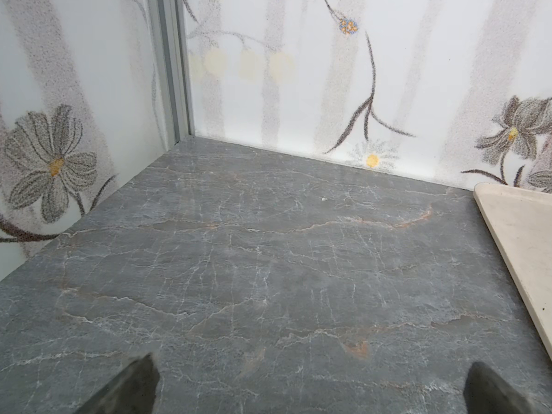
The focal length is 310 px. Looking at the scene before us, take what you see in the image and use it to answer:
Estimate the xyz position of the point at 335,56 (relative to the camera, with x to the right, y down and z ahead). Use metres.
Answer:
(0.086, -0.197, 0.422)

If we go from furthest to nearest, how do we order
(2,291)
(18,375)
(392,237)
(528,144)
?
(528,144)
(392,237)
(2,291)
(18,375)

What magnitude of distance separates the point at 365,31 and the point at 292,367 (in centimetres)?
38.6

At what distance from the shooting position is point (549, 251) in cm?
30.9

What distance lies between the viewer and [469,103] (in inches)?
15.83

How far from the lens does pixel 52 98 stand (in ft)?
1.082

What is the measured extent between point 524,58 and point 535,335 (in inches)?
12.72

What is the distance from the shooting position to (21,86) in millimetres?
301

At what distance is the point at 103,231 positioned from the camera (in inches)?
12.50

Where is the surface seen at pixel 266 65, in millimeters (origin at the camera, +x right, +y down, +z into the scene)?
(-11, -194, 452)

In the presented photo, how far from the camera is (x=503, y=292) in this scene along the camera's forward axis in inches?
10.63

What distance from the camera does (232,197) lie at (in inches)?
14.63

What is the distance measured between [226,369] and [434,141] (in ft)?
1.315

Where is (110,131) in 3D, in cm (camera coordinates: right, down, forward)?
(-20.2, -8.8, 40.8)

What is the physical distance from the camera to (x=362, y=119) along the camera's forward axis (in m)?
0.454

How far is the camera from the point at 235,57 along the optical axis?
457 mm

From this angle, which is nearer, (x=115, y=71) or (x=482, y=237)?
(x=482, y=237)

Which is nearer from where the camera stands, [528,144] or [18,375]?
[18,375]

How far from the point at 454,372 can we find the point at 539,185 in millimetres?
370

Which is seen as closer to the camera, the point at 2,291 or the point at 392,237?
the point at 2,291

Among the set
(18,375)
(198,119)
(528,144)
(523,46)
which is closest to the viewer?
(18,375)

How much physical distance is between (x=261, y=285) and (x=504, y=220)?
0.999 ft

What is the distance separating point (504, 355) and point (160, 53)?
1.671 feet
